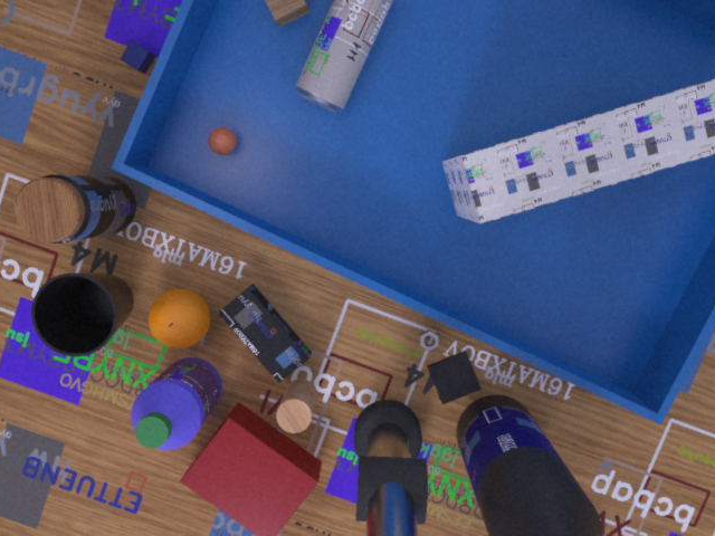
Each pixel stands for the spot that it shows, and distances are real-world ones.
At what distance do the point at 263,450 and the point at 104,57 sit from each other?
1.453 ft

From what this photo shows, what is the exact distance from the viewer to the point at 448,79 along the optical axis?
73.0cm

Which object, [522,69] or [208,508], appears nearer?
[522,69]

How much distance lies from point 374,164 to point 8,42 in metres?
0.402

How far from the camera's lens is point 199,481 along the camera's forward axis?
0.734 metres

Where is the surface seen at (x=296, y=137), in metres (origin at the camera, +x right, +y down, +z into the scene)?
(-0.064, -0.138, 0.740)

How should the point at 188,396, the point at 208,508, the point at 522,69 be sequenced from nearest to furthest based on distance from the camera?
the point at 188,396 → the point at 522,69 → the point at 208,508

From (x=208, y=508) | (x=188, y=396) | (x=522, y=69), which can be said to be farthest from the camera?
(x=208, y=508)

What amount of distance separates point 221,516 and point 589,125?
57.4 cm

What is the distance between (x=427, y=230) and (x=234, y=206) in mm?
209

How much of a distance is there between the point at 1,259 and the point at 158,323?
7.89 inches

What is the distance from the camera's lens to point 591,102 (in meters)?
0.729

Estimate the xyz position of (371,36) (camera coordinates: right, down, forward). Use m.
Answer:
(0.014, -0.229, 0.687)

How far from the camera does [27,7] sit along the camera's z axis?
73.3 cm

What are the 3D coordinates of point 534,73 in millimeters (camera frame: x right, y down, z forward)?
(186, -205, 727)

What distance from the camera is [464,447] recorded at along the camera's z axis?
0.716 meters

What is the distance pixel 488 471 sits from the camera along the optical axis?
610 millimetres

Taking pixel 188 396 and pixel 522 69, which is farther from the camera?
pixel 522 69

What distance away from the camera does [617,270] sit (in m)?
0.750

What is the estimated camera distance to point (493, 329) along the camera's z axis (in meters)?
0.743

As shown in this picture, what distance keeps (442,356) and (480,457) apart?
14.6 cm

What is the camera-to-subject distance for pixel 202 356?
30.46 inches
